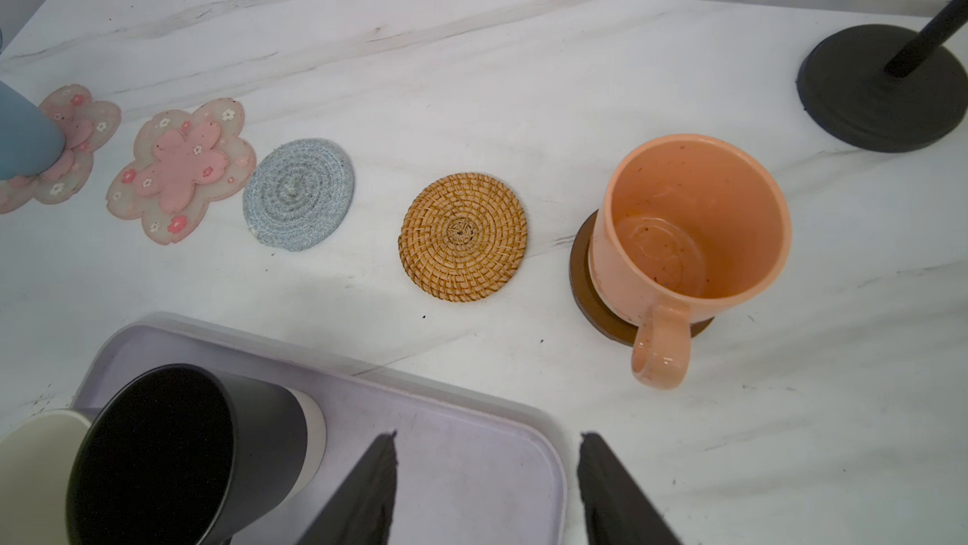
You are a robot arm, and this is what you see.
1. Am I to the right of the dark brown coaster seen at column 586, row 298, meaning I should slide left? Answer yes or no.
No
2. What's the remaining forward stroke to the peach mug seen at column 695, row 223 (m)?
0.176 meters
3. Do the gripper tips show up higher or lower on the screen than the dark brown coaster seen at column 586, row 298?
Lower
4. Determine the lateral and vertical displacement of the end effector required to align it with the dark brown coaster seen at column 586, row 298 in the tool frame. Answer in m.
Right by 0.072 meters, down by 0.067 meters
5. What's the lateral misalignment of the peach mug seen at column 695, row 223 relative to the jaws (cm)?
Right by 14.1 centimeters
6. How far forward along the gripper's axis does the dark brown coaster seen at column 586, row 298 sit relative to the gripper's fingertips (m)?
0.171 meters
